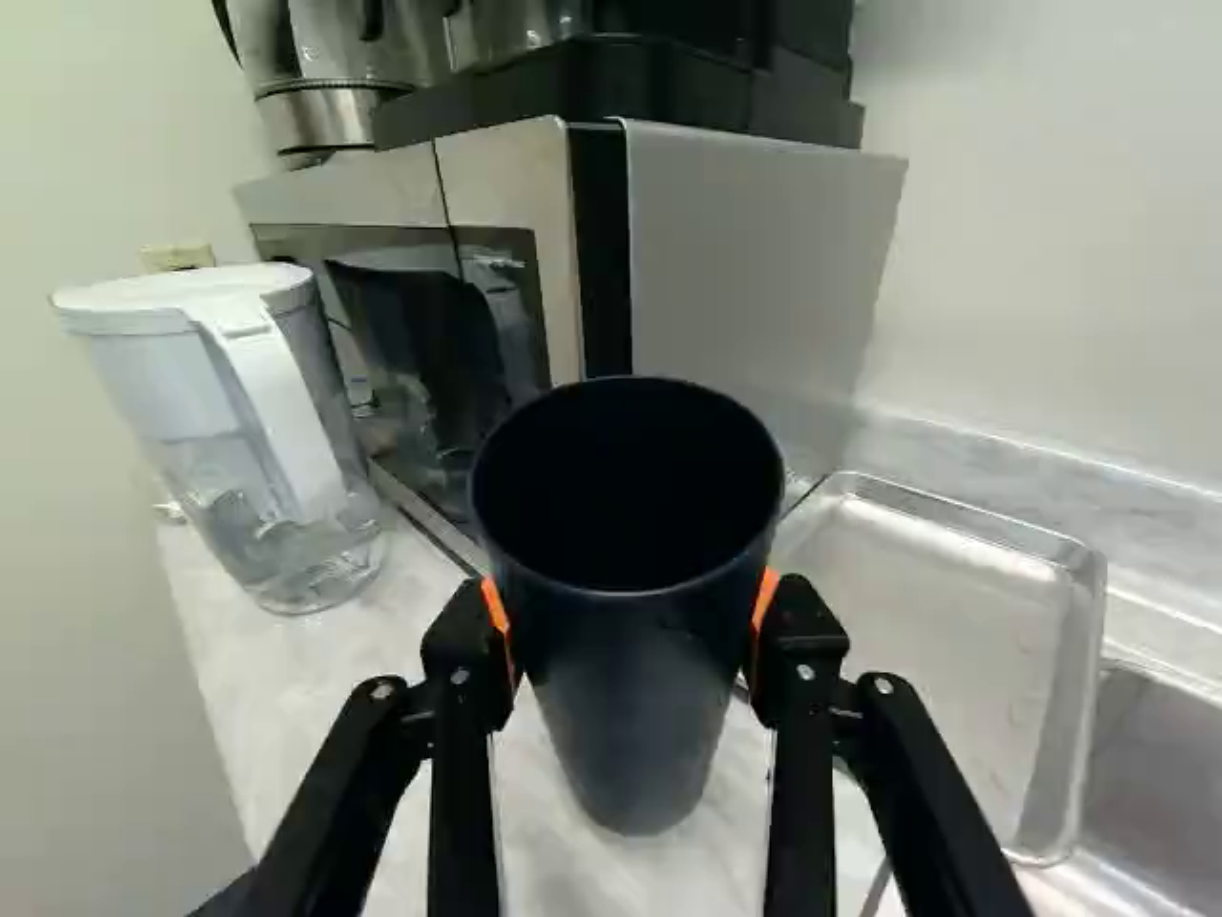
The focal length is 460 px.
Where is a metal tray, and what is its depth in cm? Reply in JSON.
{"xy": [936, 652], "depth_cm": 33.4}
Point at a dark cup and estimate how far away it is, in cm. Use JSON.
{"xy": [640, 709], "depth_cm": 11.1}
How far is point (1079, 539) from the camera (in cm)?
41.9
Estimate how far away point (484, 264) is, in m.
0.205
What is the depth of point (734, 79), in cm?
23.4
